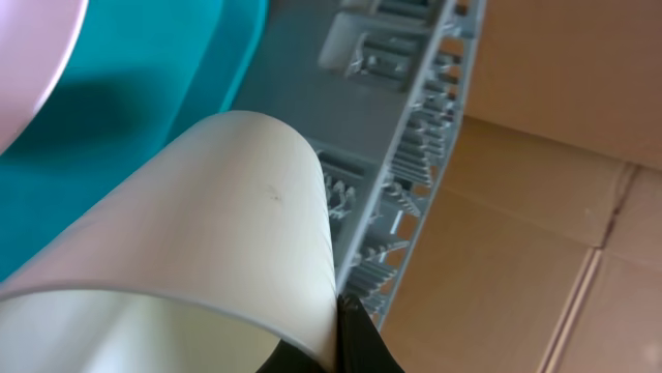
closer: the spot at (302,62) or the spot at (22,175)	spot at (22,175)
distance from camera to the spot at (121,35) (centimetres)	12.3
range to the spot at (337,166) (centimetres)	15.4
the spot at (571,325) z distance from camera (centimetres)	70.6
the spot at (561,67) depth value (centimetres)	49.5
the spot at (216,46) depth estimate (centimetres)	16.1
real distance the spot at (22,175) to the spot at (561,67) (centimetres)	61.2
the spot at (571,325) to the spot at (121,35) straight line (centimetres)	89.8
